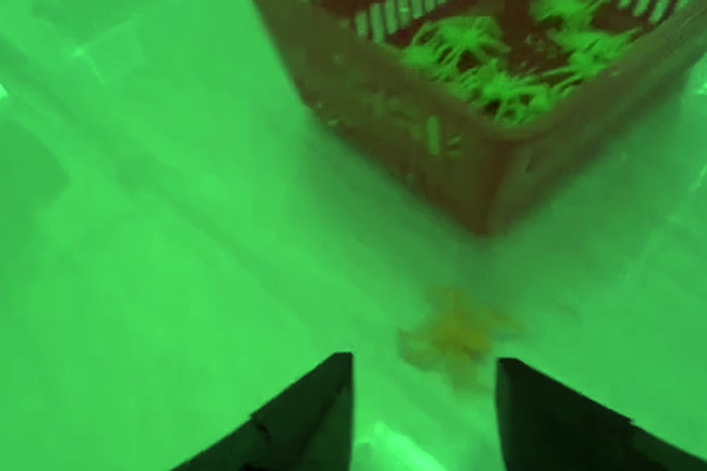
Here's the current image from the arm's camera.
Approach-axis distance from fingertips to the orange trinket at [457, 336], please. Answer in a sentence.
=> That'd be 4.1 cm.
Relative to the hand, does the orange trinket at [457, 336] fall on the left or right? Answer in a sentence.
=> I'd say right.
